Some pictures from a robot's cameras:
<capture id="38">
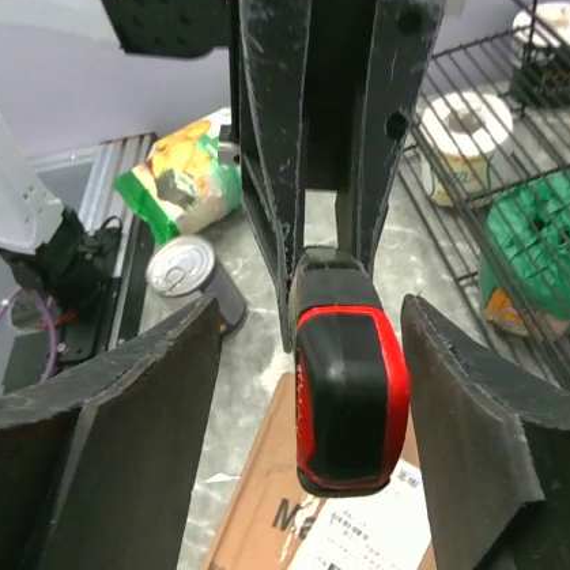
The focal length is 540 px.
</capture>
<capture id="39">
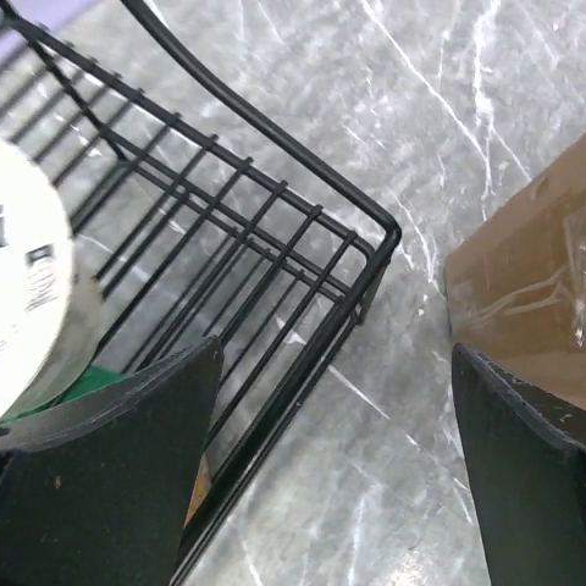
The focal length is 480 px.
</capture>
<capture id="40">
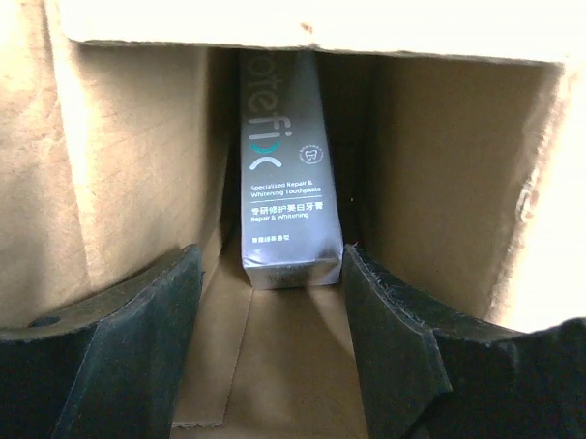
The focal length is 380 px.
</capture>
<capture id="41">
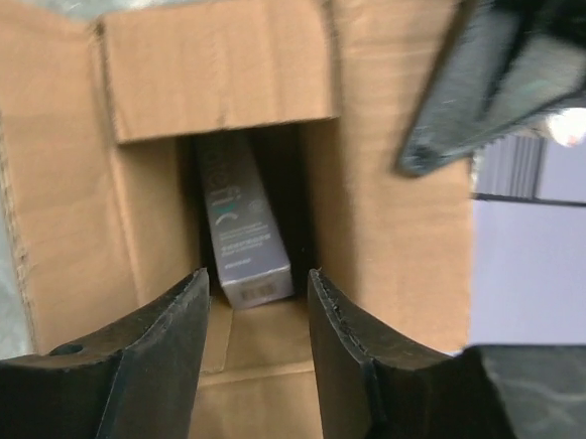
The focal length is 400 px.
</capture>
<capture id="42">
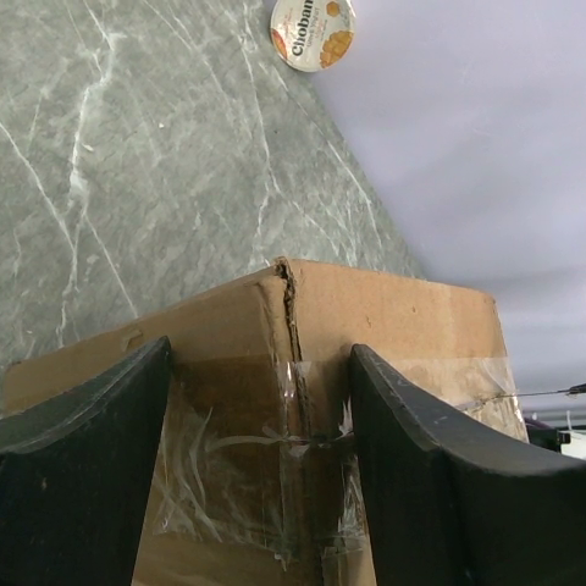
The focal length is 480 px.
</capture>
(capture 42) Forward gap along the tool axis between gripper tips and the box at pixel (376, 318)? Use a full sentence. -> For the fingertips to be even with the box at pixel (376, 318), the arm must advance 0.014 m.
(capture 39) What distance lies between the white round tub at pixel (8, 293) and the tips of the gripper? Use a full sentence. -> The Euclidean distance from the gripper fingertips to the white round tub at pixel (8, 293) is 0.092 m.
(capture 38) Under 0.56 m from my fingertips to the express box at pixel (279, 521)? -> Yes.
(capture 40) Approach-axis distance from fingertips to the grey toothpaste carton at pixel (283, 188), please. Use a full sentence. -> The gripper's remaining advance to be level with the grey toothpaste carton at pixel (283, 188) is 0.029 m.
